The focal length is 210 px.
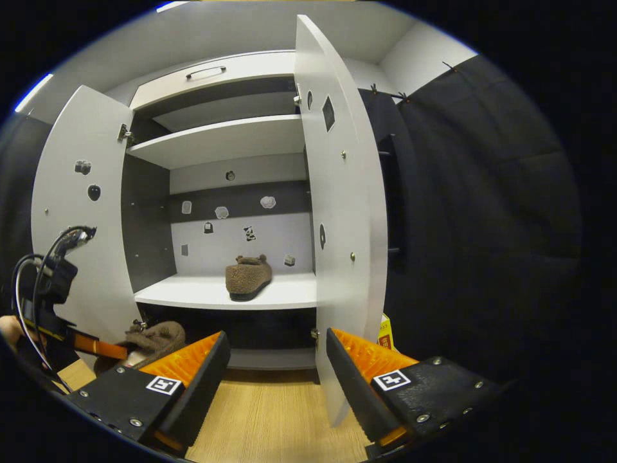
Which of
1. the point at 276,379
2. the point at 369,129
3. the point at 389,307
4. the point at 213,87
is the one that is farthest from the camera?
the point at 389,307

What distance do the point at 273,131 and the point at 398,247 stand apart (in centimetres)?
75.3

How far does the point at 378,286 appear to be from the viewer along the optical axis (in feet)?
0.487

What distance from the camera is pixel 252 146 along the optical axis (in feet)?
1.833

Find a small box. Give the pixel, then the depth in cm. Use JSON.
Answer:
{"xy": [387, 333], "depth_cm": 39.6}

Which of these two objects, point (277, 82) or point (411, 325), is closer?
point (277, 82)

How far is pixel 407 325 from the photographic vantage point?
885mm

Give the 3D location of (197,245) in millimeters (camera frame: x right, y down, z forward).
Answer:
(-390, 58, 649)

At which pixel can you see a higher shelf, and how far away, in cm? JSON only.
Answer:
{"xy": [221, 139], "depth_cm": 45.9}

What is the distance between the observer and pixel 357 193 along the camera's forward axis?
161mm

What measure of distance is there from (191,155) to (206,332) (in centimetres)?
64.6

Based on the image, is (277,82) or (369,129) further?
(277,82)

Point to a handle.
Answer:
[208,67]

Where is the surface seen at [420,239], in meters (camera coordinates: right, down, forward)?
(0.549, 0.039, 0.894)

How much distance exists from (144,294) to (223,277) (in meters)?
0.267

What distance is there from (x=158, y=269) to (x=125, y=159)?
0.401m

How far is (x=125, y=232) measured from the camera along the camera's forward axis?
368 millimetres

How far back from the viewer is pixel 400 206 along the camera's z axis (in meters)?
0.890

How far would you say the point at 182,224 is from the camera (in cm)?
63.7

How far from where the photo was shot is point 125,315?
305 millimetres
